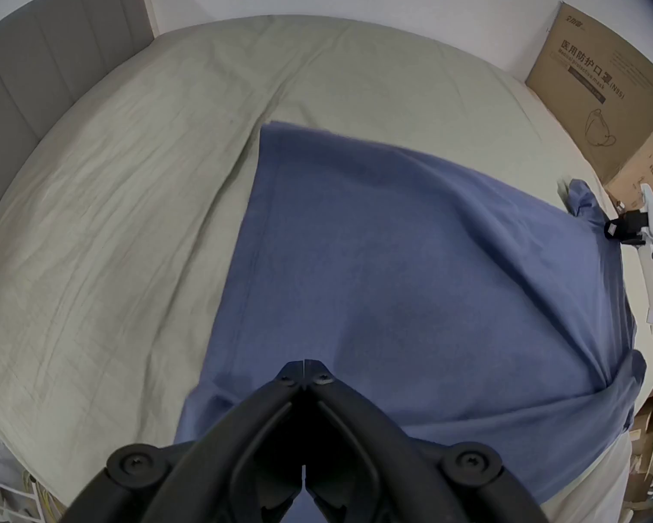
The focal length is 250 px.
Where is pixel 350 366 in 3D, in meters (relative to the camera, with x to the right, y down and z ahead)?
(0.016, 0.066, 0.145)

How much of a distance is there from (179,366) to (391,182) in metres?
0.212

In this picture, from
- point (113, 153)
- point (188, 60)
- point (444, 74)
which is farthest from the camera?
point (444, 74)

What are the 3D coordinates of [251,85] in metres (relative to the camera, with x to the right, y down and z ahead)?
(-0.099, -0.247, 0.275)

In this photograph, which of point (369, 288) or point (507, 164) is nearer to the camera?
point (369, 288)

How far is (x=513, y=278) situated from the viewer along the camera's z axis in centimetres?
18.2

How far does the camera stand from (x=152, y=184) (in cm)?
19.1

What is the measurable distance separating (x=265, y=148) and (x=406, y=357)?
0.697 feet

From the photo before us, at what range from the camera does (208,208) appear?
0.608 feet

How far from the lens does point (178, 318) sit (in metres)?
0.147

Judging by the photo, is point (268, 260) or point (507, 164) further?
point (507, 164)

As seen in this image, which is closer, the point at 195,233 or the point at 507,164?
the point at 195,233

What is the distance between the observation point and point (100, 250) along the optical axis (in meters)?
0.158

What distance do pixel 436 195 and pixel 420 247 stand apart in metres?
0.055

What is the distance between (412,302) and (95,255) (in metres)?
0.269

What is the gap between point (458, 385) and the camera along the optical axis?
152mm

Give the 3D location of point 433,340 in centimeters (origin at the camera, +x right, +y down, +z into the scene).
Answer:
(7.5, 5.4, 15.5)

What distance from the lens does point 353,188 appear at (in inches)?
7.57

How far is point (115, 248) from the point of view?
0.160 m

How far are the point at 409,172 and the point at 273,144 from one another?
129 millimetres

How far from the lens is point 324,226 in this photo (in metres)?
0.180

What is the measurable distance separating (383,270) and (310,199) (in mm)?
78

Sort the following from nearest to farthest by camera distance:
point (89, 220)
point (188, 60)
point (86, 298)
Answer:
1. point (86, 298)
2. point (89, 220)
3. point (188, 60)
